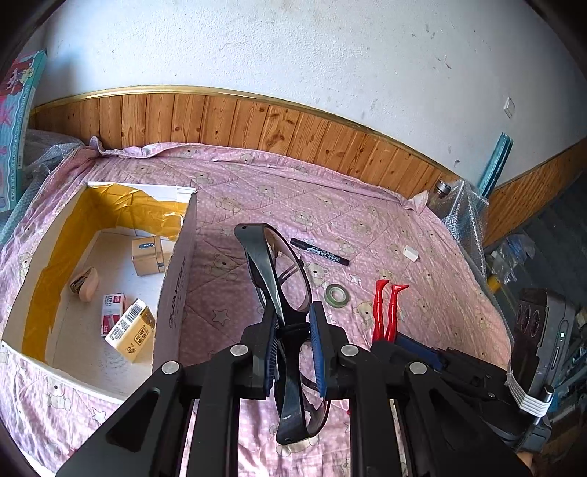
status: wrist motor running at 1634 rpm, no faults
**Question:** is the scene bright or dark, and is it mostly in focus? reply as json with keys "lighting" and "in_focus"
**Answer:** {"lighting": "bright", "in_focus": true}

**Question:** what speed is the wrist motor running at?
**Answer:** the wrist motor is running at 1634 rpm.

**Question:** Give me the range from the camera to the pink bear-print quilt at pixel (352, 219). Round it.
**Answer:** Approx. 24 inches.

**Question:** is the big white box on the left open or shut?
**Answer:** open

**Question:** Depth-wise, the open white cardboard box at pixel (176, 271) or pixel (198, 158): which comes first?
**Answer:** The open white cardboard box at pixel (176, 271).

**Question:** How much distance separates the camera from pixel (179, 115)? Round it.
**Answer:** Approx. 19 inches.

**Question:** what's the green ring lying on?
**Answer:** the pink patterned quilt

